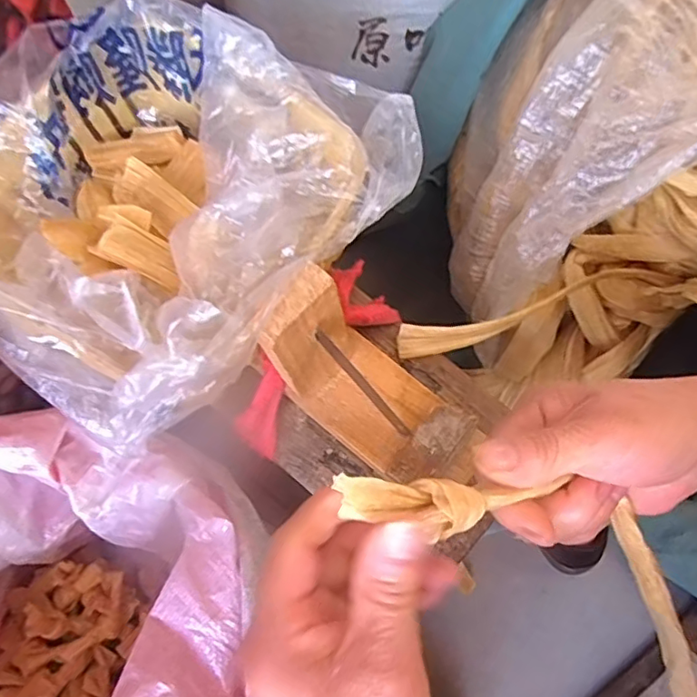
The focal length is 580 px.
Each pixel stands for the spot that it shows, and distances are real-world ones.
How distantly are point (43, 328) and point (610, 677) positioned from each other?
66.2 cm

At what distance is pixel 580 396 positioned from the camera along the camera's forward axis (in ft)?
0.806

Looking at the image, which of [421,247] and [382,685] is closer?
[382,685]

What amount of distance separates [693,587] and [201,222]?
0.661m

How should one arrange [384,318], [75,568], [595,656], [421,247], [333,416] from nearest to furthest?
[333,416], [384,318], [75,568], [595,656], [421,247]

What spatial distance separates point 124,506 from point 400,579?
0.227m

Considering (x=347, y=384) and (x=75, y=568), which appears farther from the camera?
(x=75, y=568)

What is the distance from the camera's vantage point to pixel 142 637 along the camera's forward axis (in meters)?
0.315

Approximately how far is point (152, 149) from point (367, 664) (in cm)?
33.3

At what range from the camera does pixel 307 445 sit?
375 millimetres

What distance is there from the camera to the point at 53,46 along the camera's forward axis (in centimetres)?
34.6

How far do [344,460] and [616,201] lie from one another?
0.805ft

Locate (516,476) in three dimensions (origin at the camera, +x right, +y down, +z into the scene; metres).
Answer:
(0.068, 0.052, 0.228)

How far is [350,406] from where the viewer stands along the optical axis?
361mm

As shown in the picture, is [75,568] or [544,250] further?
[75,568]

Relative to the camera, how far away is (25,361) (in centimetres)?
28.4

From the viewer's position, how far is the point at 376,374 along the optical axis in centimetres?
36.7

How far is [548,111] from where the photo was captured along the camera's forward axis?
420mm

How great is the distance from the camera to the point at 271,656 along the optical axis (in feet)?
0.628

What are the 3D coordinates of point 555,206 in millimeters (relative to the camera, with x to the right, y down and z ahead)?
(138, -92, 397)

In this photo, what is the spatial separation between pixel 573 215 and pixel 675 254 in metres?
0.078

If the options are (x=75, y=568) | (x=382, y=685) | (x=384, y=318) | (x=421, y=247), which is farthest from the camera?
(x=421, y=247)

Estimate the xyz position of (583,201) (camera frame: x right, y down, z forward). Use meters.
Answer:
(0.153, -0.093, 0.387)
